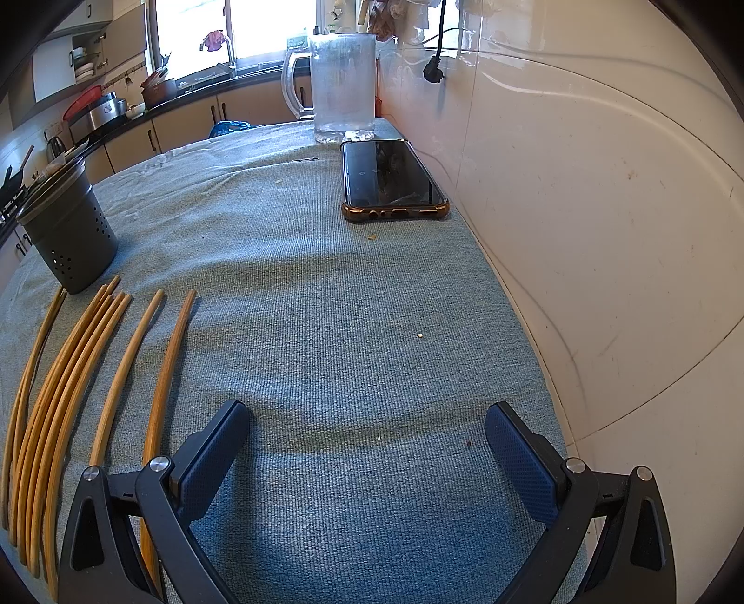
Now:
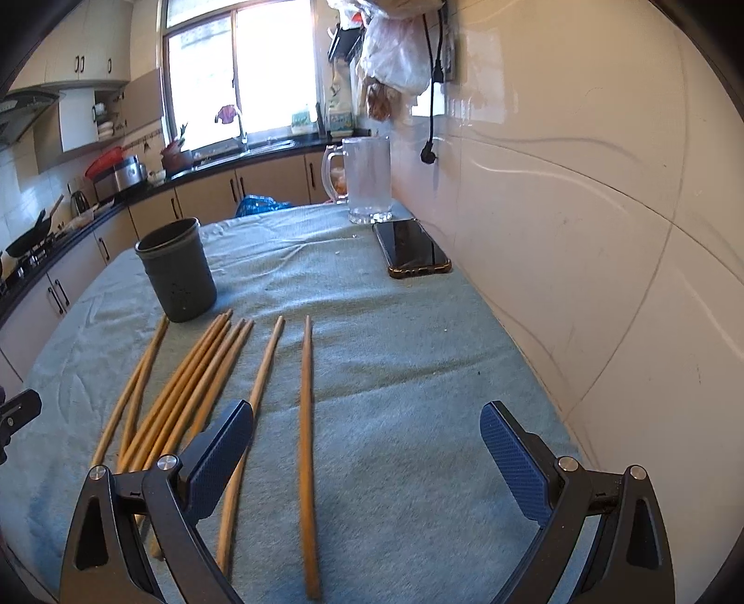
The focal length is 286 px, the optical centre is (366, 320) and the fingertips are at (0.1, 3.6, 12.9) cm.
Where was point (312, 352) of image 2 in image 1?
[180, 361]
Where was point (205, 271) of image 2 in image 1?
[97, 226]
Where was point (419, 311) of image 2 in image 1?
[378, 288]
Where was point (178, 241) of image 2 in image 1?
[45, 200]
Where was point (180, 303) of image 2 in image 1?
[65, 272]
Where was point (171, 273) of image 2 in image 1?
[47, 238]
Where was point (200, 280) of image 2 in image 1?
[85, 239]
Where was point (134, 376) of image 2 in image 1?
[25, 372]
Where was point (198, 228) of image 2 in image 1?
[81, 177]
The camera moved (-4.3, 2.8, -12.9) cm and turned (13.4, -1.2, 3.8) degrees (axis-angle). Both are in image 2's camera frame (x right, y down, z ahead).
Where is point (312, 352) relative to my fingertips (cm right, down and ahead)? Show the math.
Match in image 1: (180, 361)
Lens distortion: too large to triangulate
Depth by eye ≈ 24.7 cm
Right of the camera = (x − centre x) × depth / focal length = (312 − 366) × 24.7 / 286 = -4.7 cm
Down from the camera = (y − centre y) × depth / focal length = (352 − 320) × 24.7 / 286 = 2.8 cm
Offset = (right, down, depth) − fingertips = (-4.7, 2.8, 24.7) − (0.1, 3.6, 12.9) = (-4.8, -0.8, 11.8) cm
Between the fingers? no
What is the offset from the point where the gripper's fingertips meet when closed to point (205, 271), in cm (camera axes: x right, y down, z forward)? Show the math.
Match in image 1: (97, 226)
Lens distortion: too large to triangulate
Depth by eye ≈ 29.2 cm
Right of the camera ≈ -18.7 cm
Down from the camera ≈ -5.7 cm
Offset = (right, down, depth) − fingertips = (-18.7, -5.7, 29.2) − (0.1, 3.6, 12.9) = (-18.8, -9.3, 16.3) cm
Between the fingers? no
